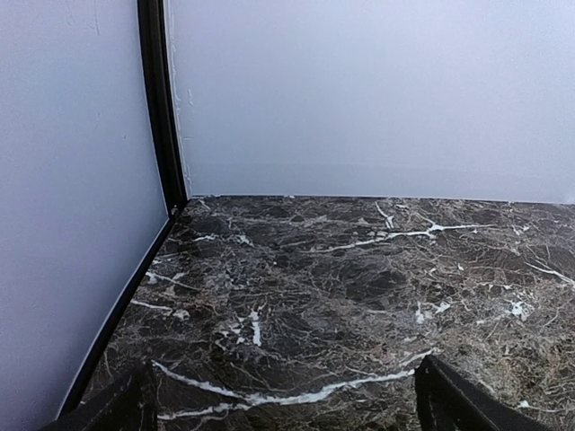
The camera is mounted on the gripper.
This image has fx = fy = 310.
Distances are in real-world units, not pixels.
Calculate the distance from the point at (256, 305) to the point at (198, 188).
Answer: 28.8 cm
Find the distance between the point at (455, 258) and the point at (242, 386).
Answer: 27.4 cm
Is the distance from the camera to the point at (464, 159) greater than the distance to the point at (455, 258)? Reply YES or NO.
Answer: YES
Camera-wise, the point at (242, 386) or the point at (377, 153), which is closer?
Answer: the point at (242, 386)
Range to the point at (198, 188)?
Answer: 50.5 cm
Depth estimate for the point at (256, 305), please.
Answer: 27.6 cm
